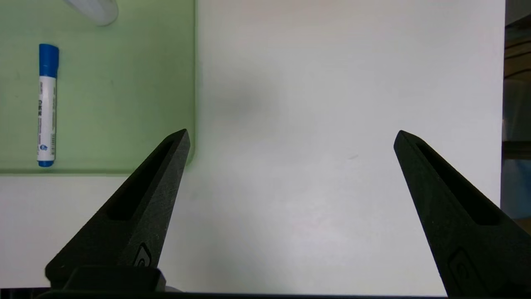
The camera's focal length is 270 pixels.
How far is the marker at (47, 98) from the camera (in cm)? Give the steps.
True size ≈ 14.6 cm
Edge pixels: (46, 167), (49, 44)
Size in the image = √((49 - 46)² + (167 - 44)²) = 123 px
Depth = focal length × true size / size in the image = 270 × 14.6 / 123 = 32.0 cm
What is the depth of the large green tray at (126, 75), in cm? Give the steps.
True size ≈ 18.2 cm
Edge pixels: (97, 26), (97, 173)
Size in the image = 173 - 26 = 147 px
Depth = focal length × true size / size in the image = 270 × 18.2 / 147 = 33.4 cm
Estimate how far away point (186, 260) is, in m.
0.344
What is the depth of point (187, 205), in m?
0.342
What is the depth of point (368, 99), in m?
0.350
